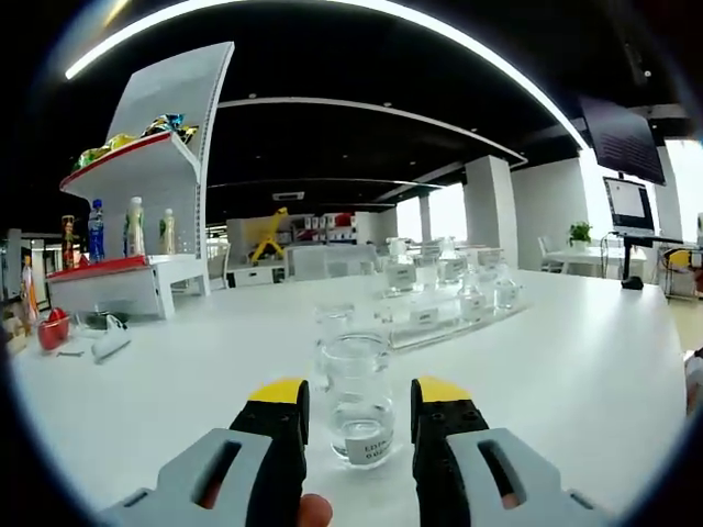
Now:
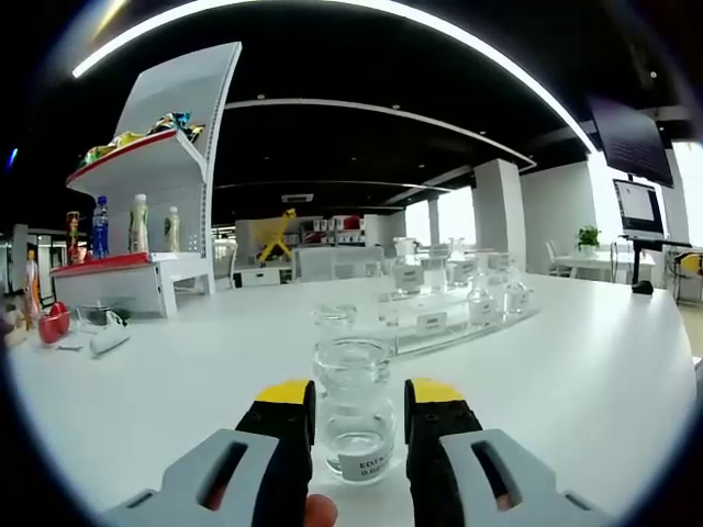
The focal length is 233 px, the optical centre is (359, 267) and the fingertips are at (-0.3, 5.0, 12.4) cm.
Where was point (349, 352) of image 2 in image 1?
[352, 346]
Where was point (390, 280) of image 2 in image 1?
[383, 278]
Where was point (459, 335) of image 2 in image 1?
[451, 330]
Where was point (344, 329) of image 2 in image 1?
[344, 327]
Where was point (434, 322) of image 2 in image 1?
[426, 318]
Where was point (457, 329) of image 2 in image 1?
[449, 325]
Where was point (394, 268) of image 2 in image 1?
[388, 267]
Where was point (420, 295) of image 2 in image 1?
[412, 293]
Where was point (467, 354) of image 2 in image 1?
[460, 348]
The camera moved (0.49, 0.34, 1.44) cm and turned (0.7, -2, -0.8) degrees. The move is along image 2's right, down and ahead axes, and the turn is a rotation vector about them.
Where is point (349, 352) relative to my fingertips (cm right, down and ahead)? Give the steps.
In image 1: (352, 346)
Lens distortion: small
Corrected for the turn = (352, 346) rotated by (-0.7, 2, 0.8) degrees = (359, 349)
Shift in x = 359 - 349 = 10 px
Pixels from centre = 359 - 359 = 0 px
Depth = (focal length * move right - pixels from centre * move ahead) / shift = (233 * 0.49 - 0 * 1.44) / 10 = (114.17 - 0) / 10 = 114.17 / 10 = 11.4 cm
Right of the camera: about -0.5 cm
Down from the camera: about 4.4 cm
From the fingertips = (right, down, depth) - fingertips = (-0.5, 4.4, 11.4) - (-0.3, 5.0, 12.4) = (-0.2, -0.6, -1.0) cm
Between the fingers? yes
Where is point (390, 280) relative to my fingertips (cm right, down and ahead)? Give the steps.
In image 1: (383, 278)
Lens distortion: small
Corrected for the turn = (383, 278) rotated by (-0.7, 2, 0.8) degrees = (391, 281)
Shift in x = 391 - 390 = 1 px, too small to triangulate
Depth: about 37.3 cm
Right of the camera = (x - centre x) * depth / focal length = (390 - 359) * 37.3 / 233 = 5.0 cm
Down from the camera = (y - centre y) * depth / focal length = (280 - 267) * 37.3 / 233 = 2.1 cm
From the fingertips = (right, down, depth) - fingertips = (5.0, 2.1, 37.3) - (-0.3, 5.0, 12.4) = (5.3, -2.9, 24.9) cm
Between the fingers? no
